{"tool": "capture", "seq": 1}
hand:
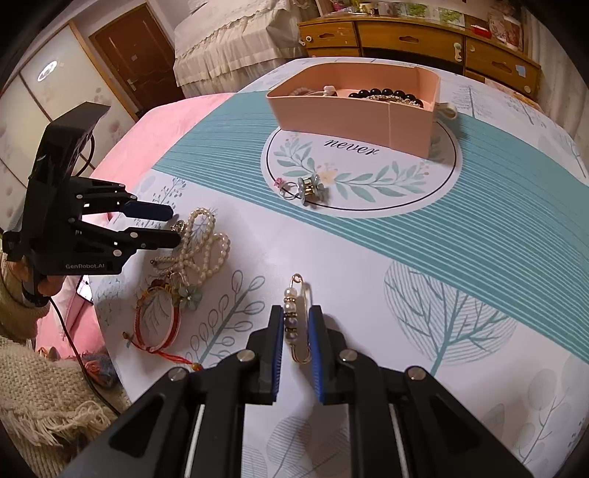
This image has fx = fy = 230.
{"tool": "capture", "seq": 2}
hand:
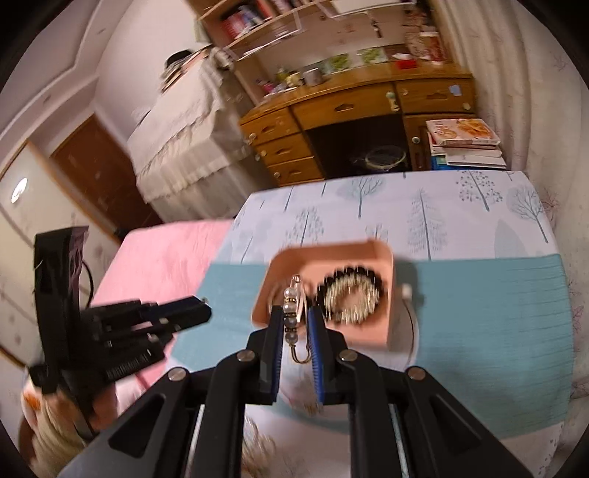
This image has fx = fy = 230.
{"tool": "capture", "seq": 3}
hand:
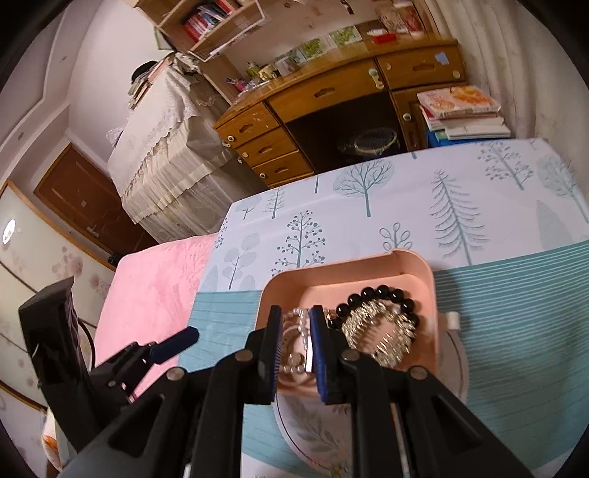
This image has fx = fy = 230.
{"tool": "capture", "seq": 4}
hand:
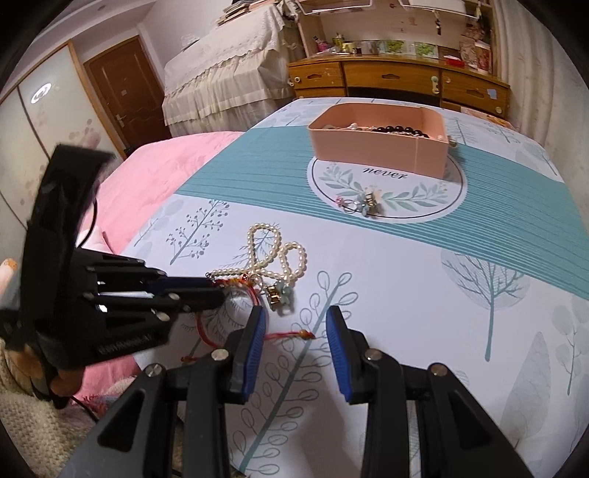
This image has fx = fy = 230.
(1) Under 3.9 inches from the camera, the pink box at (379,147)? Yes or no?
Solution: no
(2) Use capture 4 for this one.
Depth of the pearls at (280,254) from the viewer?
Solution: approx. 7.8 inches
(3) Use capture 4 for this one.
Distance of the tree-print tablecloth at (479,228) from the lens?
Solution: approx. 6.4 inches
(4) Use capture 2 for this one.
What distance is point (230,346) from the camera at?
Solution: approx. 13.1 inches
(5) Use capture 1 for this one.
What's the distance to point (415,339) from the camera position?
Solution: approx. 4.2 inches
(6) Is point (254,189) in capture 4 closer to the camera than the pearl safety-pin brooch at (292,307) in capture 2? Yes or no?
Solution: no
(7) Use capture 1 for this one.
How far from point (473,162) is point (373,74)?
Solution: approx. 6.9 inches
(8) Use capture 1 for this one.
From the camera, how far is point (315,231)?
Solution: approx. 6.2 inches
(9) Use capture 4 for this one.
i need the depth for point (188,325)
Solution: approx. 7.0 inches
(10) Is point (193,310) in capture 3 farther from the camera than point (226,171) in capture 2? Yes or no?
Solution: no
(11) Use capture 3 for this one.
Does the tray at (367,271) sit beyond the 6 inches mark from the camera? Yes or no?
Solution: yes
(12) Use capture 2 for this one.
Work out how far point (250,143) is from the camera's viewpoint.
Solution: approx. 46.0 inches
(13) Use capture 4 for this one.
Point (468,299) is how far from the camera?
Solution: approx. 5.2 inches
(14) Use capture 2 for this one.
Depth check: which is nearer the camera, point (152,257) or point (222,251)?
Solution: point (222,251)
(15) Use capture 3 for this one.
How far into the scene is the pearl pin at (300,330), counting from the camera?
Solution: approx. 8.9 inches
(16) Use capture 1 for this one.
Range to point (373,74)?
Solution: approx. 8.3 inches
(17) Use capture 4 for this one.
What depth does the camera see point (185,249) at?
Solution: approx. 9.6 inches
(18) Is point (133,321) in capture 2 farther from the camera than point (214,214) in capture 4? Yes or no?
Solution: no
